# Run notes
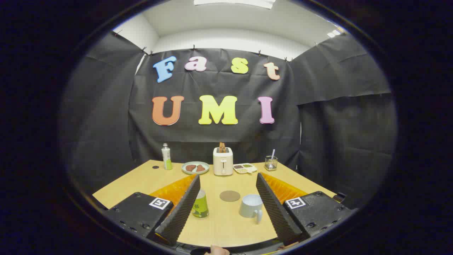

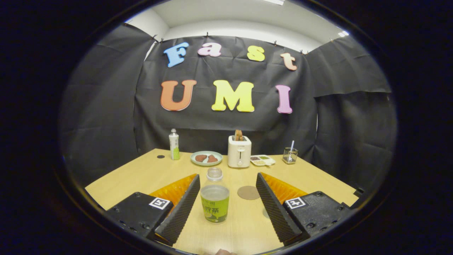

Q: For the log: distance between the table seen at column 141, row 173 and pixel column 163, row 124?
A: 21.7 inches
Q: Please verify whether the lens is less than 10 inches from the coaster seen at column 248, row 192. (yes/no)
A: no
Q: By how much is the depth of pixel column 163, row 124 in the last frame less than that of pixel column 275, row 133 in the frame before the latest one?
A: 10.1 inches
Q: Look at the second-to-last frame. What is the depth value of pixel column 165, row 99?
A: 35.9 inches
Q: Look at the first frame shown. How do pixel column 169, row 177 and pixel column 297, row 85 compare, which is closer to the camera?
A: pixel column 169, row 177
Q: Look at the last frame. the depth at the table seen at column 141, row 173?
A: 14.8 inches
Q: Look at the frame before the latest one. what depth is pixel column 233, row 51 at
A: 42.0 inches
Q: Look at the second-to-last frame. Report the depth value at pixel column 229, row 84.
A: 41.3 inches
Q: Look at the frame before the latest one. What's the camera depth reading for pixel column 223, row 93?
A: 40.7 inches
